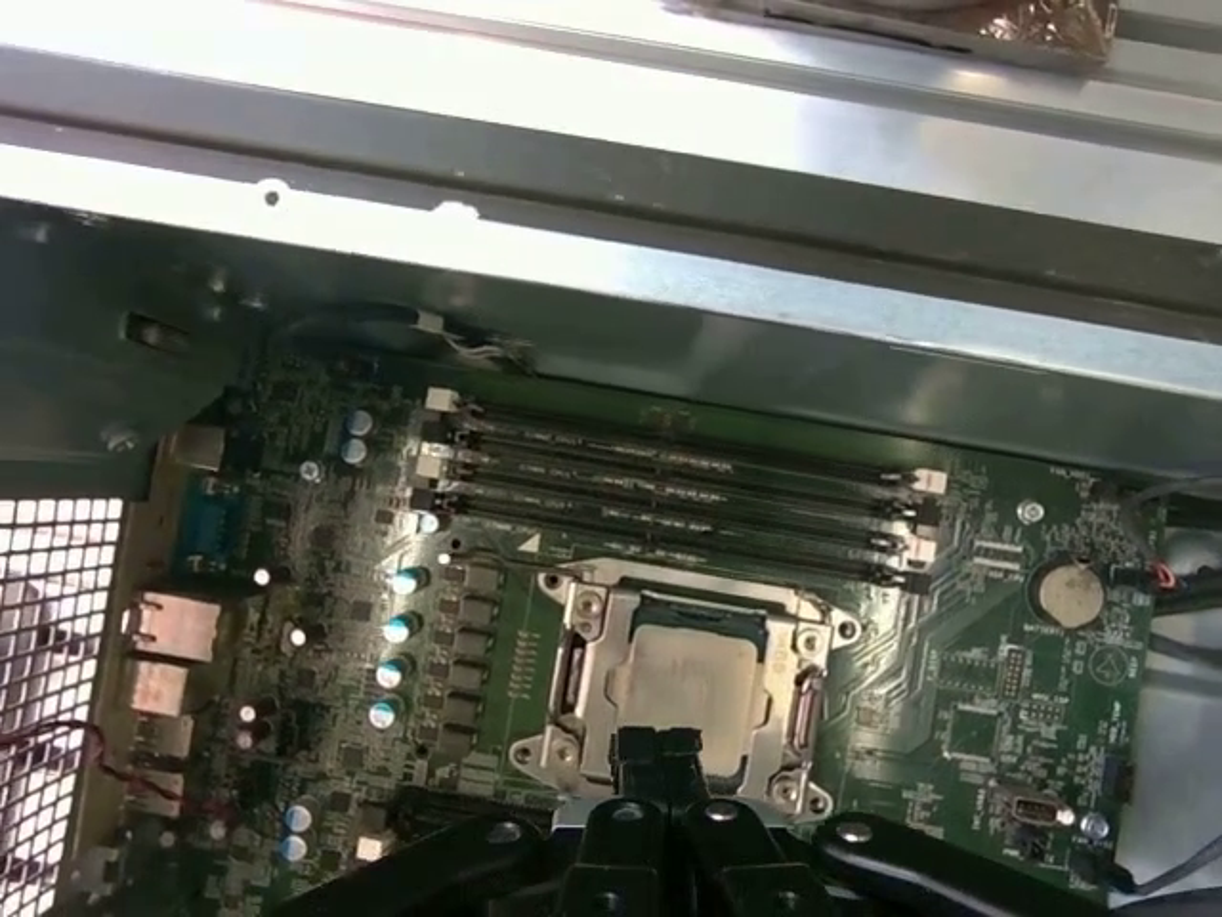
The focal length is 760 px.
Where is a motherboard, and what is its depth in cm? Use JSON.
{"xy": [447, 574], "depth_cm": 24.0}
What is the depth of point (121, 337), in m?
0.152
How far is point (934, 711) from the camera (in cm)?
23.8
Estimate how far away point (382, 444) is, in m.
0.241
